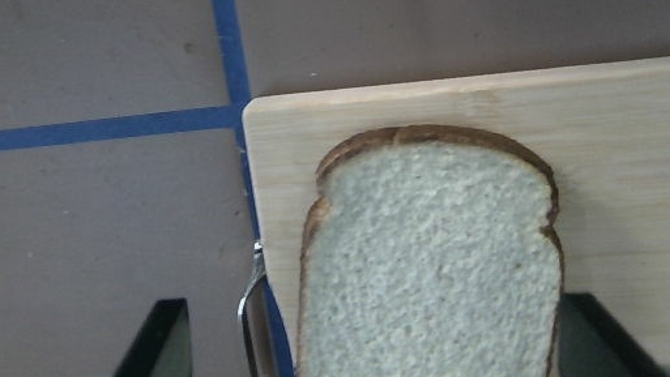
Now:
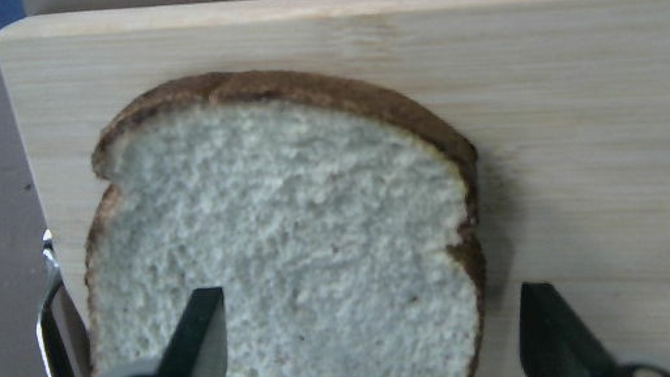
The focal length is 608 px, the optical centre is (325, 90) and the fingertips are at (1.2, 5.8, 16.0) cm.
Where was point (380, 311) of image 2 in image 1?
[496, 275]
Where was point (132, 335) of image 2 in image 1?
[327, 305]
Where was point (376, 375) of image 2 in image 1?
[493, 322]
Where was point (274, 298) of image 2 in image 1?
[426, 271]
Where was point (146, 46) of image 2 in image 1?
[344, 113]
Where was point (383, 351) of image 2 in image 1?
[498, 304]
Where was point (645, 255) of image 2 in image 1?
[659, 234]
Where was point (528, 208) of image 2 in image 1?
[583, 206]
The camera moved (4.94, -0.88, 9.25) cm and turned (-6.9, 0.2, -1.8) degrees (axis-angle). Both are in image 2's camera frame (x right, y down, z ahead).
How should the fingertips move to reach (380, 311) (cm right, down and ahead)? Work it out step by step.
In image 1: (496, 275)
Lens distortion: small
Without the rotation = (496, 275) rotated by (6.9, -0.2, 1.8) degrees = (484, 202)
Shift in y = 202 − 311 = -109 px
Pixels from centre = 202 − 90 = 112 px
Depth = (focal length × move down − pixels from centre × move ahead) ÷ shift = (608 × (-0.88) − 112 × 9.25) ÷ (-109) = (-535.04 − 1036) ÷ (-109) = -1571.04 ÷ (-109) = 14.4 cm
Right of the camera = (x − centre x) × depth ÷ focal length = (380 − 325) × 14.4 ÷ 608 = 1.3 cm
Down from the camera = (y − centre y) × depth ÷ focal length = (311 − 90) × 14.4 ÷ 608 = 5.2 cm
From the fingertips = (right, down, depth) − fingertips = (1.3, 5.2, 14.4) − (1.2, 5.8, 16.0) = (0.1, -0.6, -1.6) cm
Would closing now pinch that exact spot? yes
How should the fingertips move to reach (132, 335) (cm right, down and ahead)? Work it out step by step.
In image 1: (327, 305)
Lens distortion: small
Without the rotation = (327, 305) rotated by (6.9, -0.2, 1.8) degrees = (319, 226)
Shift in x = 319 − 132 = 187 px
Pixels from centre = 319 − 325 = -6 px
Depth = (focal length × move right − pixels from centre × move ahead) ÷ shift = (608 × 4.94 − (-6) × 9.25) ÷ 187 = (3003.52 − (-55.5)) ÷ 187 = 3059.02 ÷ 187 = 16.4 cm
Right of the camera = (x − centre x) × depth ÷ focal length = (132 − 325) × 16.4 ÷ 608 = -5.2 cm
Down from the camera = (y − centre y) × depth ÷ focal length = (335 − 90) × 16.4 ÷ 608 = 6.6 cm
From the fingertips = (right, down, depth) − fingertips = (-5.2, 6.6, 16.4) − (1.2, 5.8, 16.0) = (-6.4, 0.8, 0.4) cm
Would closing now pinch that exact spot? no
